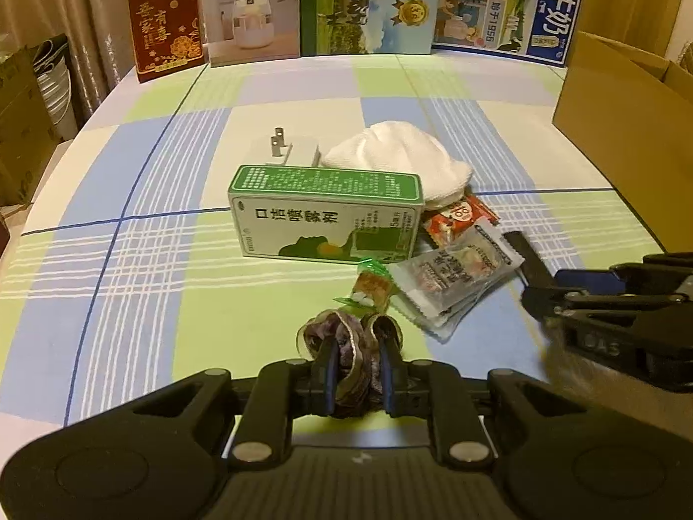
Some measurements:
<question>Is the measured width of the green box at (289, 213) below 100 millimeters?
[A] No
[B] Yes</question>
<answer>[B]</answer>
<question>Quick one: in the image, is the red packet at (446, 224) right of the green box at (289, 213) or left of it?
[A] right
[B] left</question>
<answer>[A]</answer>
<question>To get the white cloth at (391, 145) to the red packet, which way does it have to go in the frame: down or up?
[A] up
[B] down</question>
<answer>[B]</answer>
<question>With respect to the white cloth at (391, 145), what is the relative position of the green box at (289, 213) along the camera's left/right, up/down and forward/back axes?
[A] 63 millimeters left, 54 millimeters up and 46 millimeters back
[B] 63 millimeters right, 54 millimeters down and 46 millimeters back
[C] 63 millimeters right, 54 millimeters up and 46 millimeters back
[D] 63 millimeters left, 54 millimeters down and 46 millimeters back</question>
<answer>[D]</answer>
